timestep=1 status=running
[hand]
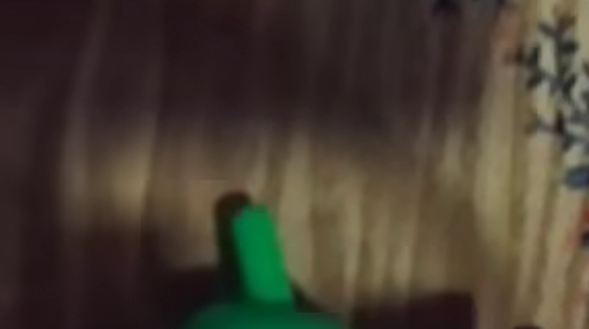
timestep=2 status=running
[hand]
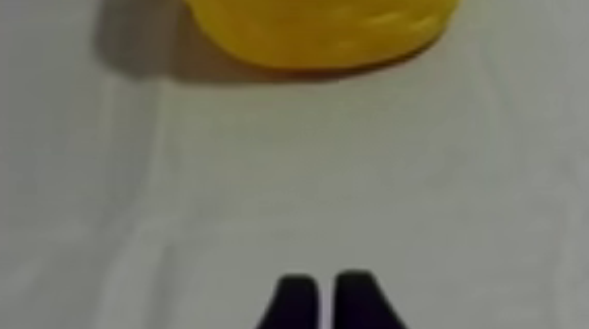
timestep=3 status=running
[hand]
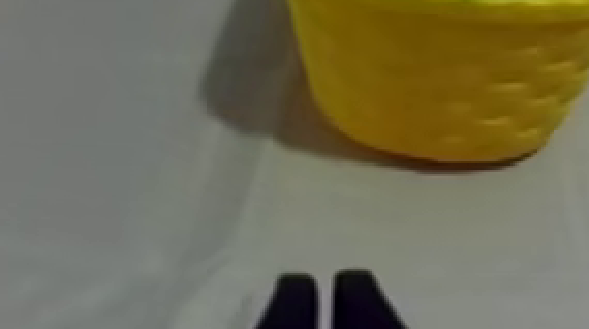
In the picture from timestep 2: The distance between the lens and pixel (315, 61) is 417 millimeters.
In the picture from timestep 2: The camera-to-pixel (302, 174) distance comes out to 381 millimeters.
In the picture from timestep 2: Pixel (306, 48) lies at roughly 410 millimeters from the camera.
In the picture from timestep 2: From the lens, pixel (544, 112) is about 390 millimeters away.
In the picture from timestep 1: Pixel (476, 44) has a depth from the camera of 164 millimeters.
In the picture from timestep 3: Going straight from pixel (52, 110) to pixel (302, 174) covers 171 millimeters.
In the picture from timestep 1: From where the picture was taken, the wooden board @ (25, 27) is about 154 millimeters away.
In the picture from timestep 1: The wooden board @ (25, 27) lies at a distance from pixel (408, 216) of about 87 millimeters.
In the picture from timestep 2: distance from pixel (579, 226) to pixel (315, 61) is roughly 162 millimeters
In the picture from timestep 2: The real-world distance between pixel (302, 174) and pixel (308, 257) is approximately 49 millimeters.
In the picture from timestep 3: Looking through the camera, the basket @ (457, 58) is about 376 millimeters away.
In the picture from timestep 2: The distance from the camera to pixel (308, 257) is 347 millimeters.
